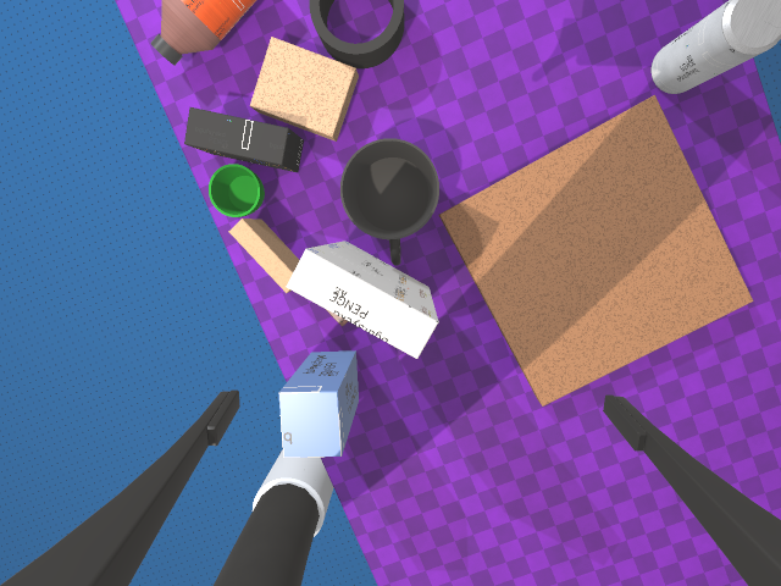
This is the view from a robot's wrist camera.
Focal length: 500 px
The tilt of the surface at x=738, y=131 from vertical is 90 degrees.
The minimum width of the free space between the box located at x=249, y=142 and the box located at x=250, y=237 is 6.1 cm.
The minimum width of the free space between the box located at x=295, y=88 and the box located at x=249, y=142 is 1.1 cm.
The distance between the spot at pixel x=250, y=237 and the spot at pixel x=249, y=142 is 9.6 cm.
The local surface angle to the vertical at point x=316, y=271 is 90 degrees.
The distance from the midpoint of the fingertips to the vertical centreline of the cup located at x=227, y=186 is 21.5 cm.
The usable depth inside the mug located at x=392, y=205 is 7.5 cm.
